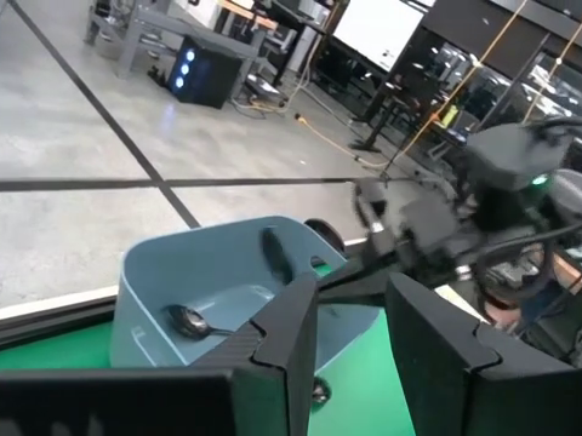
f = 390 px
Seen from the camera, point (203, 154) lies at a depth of 2.67 m.
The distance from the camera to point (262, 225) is 0.50 m.
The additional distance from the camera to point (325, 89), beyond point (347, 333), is 5.33 m.
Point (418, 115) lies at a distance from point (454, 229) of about 4.04 m.
